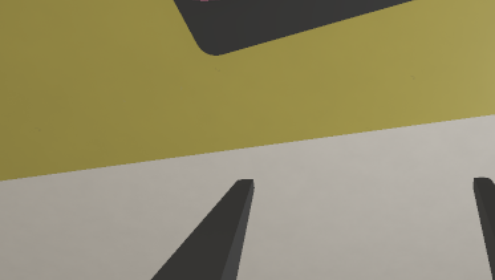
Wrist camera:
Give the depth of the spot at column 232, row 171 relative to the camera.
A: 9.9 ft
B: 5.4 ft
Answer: B
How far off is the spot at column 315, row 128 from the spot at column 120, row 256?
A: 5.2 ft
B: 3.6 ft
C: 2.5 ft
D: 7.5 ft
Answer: A
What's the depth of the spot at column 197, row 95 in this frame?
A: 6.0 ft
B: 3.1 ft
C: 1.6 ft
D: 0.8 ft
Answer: C
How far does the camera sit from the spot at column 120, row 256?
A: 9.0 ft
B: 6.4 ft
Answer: B
